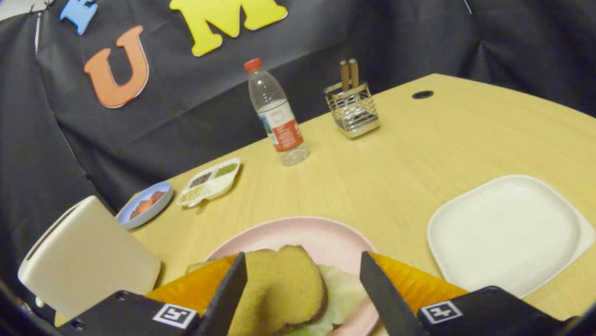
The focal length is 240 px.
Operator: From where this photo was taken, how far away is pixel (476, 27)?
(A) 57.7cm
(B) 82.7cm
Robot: (A)
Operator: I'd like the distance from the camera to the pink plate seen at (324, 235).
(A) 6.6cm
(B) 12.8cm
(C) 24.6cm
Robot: (C)
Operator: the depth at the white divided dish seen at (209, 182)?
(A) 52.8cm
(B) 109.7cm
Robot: (A)
